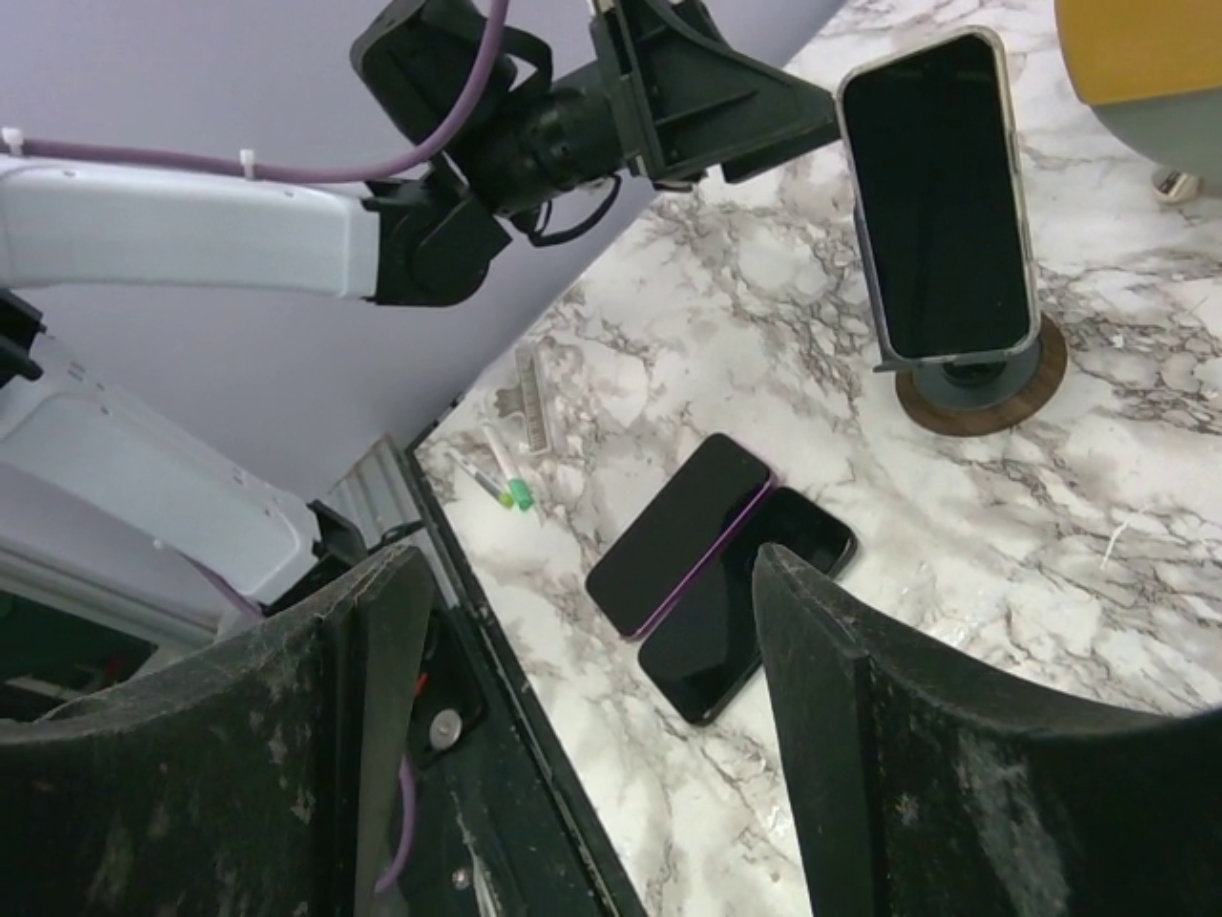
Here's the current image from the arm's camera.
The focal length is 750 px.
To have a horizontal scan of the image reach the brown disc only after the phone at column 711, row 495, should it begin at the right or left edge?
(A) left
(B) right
A
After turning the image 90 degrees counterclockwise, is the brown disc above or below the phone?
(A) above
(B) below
A
